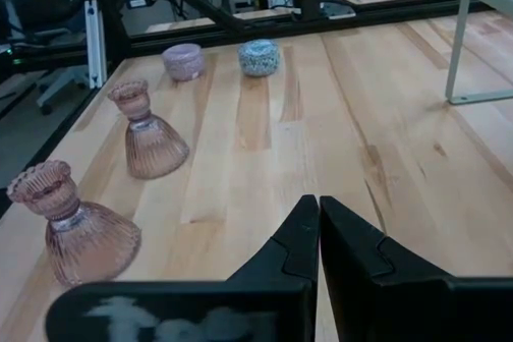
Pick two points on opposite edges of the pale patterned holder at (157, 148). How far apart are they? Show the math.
Actual size ≈ 10.0 cm
Edges: (137, 80), (162, 175)
Size in the image = √((162 - 137)² + (175 - 80)²) = 98 px
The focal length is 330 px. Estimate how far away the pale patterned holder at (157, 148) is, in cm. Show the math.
Depth = focal length · actual size / size in the image = 330 · 10.0 / 98 = 33.7 cm
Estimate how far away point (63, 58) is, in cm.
62.2
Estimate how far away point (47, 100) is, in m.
2.27
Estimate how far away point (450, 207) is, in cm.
28.0
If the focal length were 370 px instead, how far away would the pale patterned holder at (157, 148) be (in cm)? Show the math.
Depth = focal length · actual size / size in the image = 370 · 10.0 / 98 = 37.8 cm
